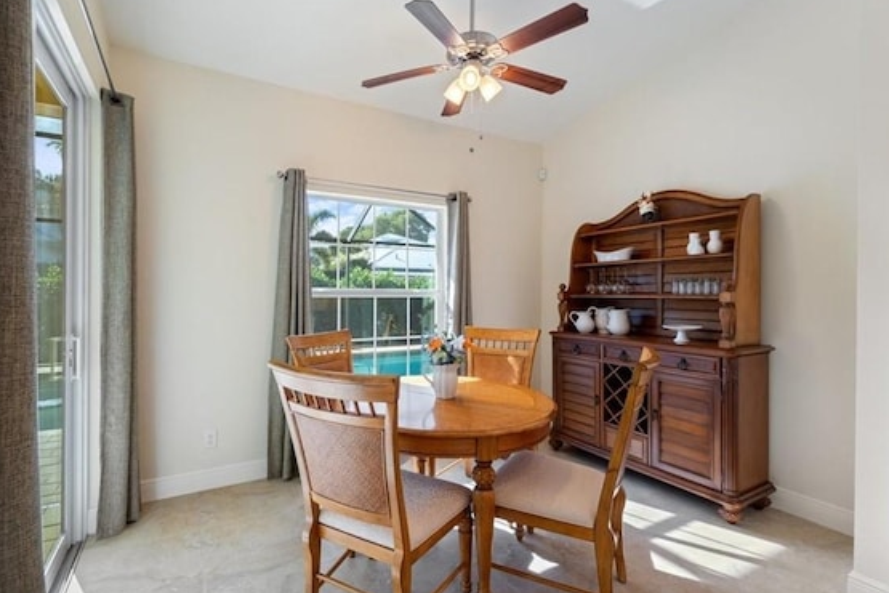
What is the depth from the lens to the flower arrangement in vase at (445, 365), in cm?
218.4
